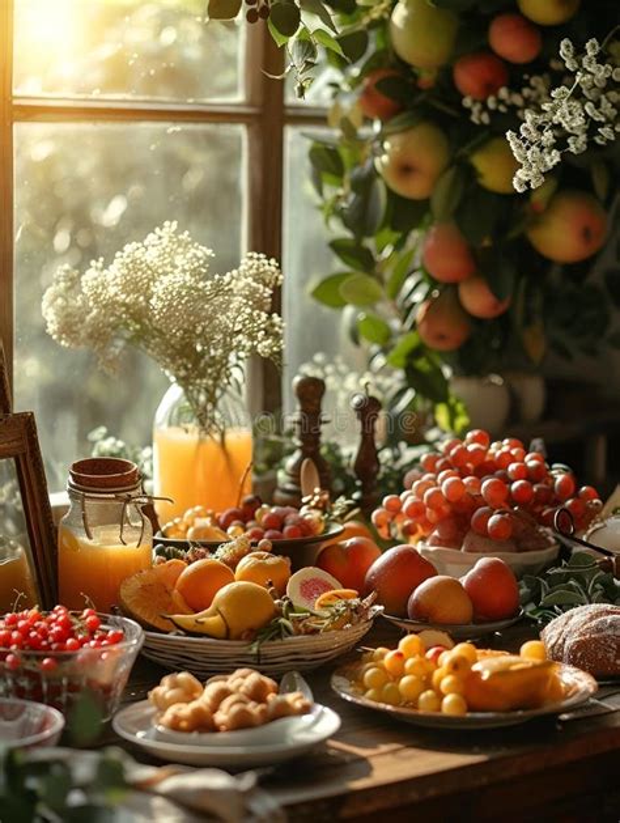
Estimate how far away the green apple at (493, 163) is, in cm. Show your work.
Opposite edges: (499, 138), (499, 194)
Actual span ≈ 9.5 cm
Span in the image = 194 - 138 = 56 px
Focal length ≈ 1480 px
Distance = focal length * actual span / span in the image = 1480 * 9.5 / 56 = 251.1 cm
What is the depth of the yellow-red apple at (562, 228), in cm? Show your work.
Opposite edges: (527, 230), (607, 230)
Actual span ≈ 13.8 cm
Span in the image = 607 - 527 = 80 px
Distance = focal length * actual span / span in the image = 1480 * 13.8 / 80 = 255.3 cm
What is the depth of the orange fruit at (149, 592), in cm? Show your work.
Opposite edges: (163, 562), (163, 632)
Actual span ≈ 8.2 cm
Span in the image = 632 - 562 = 70 px
Distance = focal length * actual span / span in the image = 1480 * 8.2 / 70 = 173.4 cm
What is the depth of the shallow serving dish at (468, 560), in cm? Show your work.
Opposite edges: (420, 554), (558, 553)
Actual span ≈ 19.1 cm
Span in the image = sqrt((558 - 420)^2 + (554 - 553)^2) = 138 px
Distance = focal length * actual span / span in the image = 1480 * 19.1 / 138 = 204.8 cm
